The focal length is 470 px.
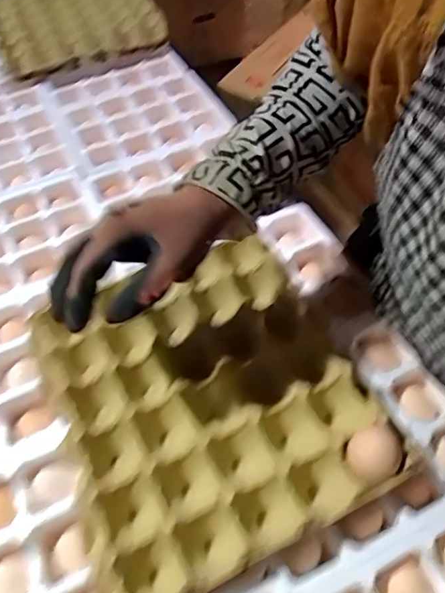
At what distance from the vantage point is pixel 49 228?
641 millimetres

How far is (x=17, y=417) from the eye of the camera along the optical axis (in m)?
0.497

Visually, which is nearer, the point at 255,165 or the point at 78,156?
the point at 255,165

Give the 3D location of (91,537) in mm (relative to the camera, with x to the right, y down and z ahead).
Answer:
(-109, 199, 400)

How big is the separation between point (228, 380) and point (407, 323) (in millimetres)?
186

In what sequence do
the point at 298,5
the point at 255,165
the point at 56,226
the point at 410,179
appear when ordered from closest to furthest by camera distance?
the point at 410,179 → the point at 255,165 → the point at 56,226 → the point at 298,5

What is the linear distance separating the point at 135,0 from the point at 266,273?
768 millimetres

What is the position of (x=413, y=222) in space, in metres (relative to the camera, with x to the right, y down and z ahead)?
(0.117, -0.046, 0.292)

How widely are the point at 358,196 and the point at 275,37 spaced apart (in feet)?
3.690

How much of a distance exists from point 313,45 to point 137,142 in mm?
388

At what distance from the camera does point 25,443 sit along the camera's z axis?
45.8 centimetres

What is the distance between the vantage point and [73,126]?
747 millimetres

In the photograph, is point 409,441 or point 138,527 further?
point 409,441

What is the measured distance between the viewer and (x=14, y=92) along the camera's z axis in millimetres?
796

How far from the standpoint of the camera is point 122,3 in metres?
0.921

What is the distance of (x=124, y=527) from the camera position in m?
0.407

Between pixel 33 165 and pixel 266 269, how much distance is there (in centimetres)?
40.2

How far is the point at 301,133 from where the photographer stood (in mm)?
394

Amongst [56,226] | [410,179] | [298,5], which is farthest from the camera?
[298,5]

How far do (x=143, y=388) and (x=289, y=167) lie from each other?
0.838ft

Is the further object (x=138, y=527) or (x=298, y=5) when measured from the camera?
(x=298, y=5)

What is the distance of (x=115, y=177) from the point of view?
2.219 ft

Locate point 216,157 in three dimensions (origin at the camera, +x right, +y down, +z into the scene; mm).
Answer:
(-5, -110, 367)
